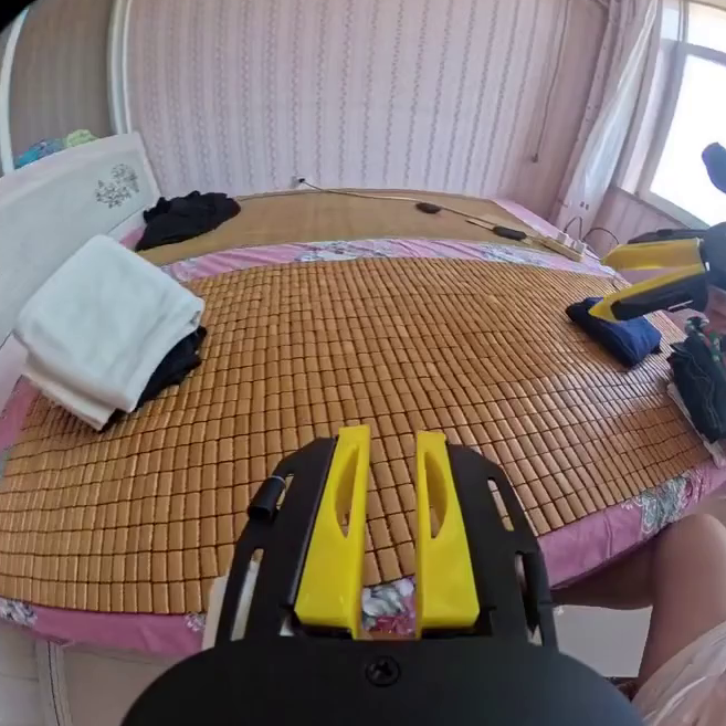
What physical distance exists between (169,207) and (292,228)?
0.74 meters

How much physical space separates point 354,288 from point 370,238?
0.44m

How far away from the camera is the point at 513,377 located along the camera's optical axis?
63.9cm

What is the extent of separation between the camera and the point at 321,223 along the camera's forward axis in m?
1.34

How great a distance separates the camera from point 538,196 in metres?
2.11

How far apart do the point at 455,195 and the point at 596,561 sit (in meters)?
2.23

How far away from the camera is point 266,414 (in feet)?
1.76

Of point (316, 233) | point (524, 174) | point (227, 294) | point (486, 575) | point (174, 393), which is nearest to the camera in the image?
point (486, 575)

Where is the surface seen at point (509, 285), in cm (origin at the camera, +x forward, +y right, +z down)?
(98.3, 48.8, -28.0)

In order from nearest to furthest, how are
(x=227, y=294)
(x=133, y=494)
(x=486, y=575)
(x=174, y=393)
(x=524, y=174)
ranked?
(x=486, y=575)
(x=133, y=494)
(x=174, y=393)
(x=227, y=294)
(x=524, y=174)

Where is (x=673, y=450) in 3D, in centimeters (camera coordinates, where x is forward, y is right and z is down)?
(48.4, 73.8, 16.5)

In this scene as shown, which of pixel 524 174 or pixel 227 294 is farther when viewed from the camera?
pixel 524 174

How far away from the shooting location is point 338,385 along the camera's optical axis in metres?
0.60

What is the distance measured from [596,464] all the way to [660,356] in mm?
691

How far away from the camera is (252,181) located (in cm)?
182.3

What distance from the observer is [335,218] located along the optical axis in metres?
1.41

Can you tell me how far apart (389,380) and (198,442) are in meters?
0.37

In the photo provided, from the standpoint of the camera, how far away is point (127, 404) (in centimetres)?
50.0

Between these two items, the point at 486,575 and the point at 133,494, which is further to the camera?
the point at 133,494

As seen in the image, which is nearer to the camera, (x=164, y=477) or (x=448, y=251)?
(x=164, y=477)

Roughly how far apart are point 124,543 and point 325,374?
0.47 metres

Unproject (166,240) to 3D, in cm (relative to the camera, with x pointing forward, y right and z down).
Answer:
(125.8, -90.5, -60.1)

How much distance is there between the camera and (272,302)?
2.694 ft
